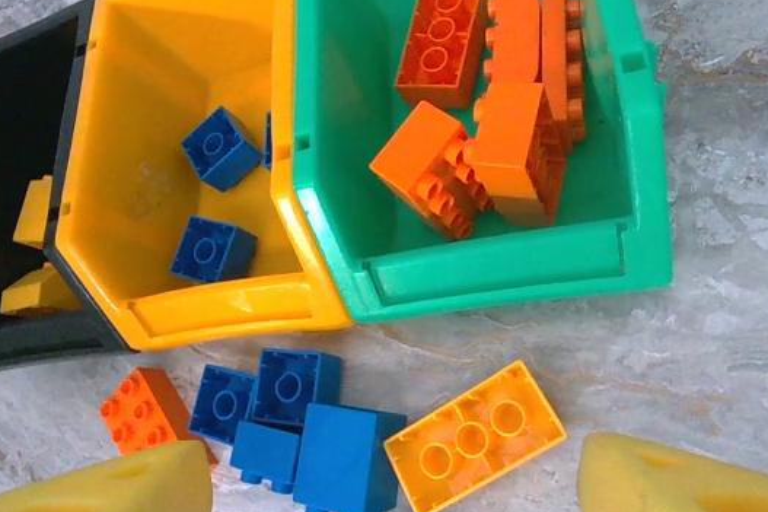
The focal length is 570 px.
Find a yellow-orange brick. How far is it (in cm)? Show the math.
Position in the image: (478, 435)
Endpoints: (399, 481), (546, 397)
Span in pixels = √((546 − 399)² + (481 − 397)²) = 169 px
Physical span ≈ 6.4 cm
Depth = focal length × physical span ÷ span in pixels = 570 × 6.4 ÷ 169 = 21.6 cm
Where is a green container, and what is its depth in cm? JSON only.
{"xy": [503, 282], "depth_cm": 20.8}
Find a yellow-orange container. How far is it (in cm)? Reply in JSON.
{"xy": [137, 89], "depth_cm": 29.4}
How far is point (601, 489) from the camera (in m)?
0.086
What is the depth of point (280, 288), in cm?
23.7
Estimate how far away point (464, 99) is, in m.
0.261
